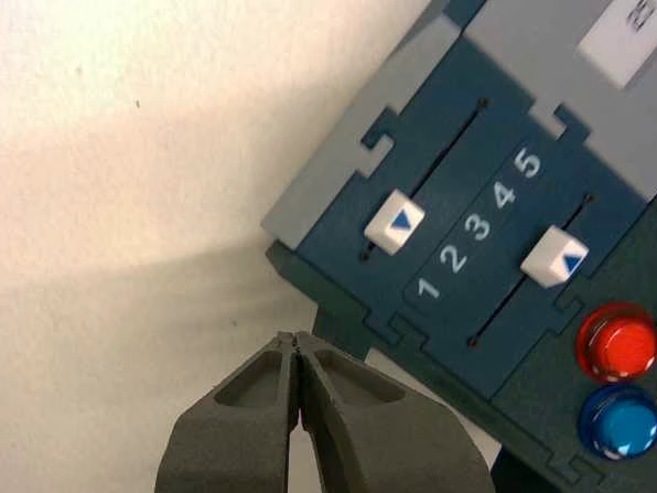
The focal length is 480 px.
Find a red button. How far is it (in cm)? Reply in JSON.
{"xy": [617, 343], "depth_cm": 18.1}
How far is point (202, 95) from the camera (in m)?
0.251
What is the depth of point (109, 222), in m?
0.257
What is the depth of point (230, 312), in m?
0.268
